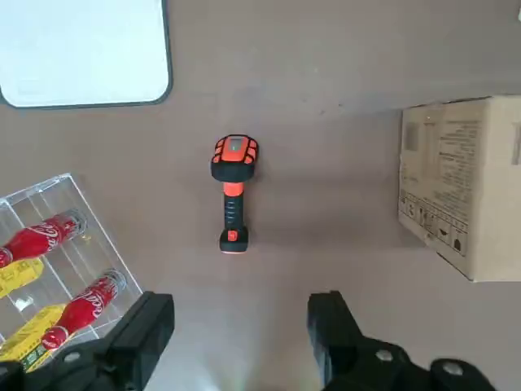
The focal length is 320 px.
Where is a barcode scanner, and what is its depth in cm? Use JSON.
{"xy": [234, 160], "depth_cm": 47.4}
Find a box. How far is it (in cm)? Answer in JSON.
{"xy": [460, 159], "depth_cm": 36.0}
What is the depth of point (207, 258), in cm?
61.5
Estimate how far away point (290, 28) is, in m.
0.511
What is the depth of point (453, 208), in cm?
38.0
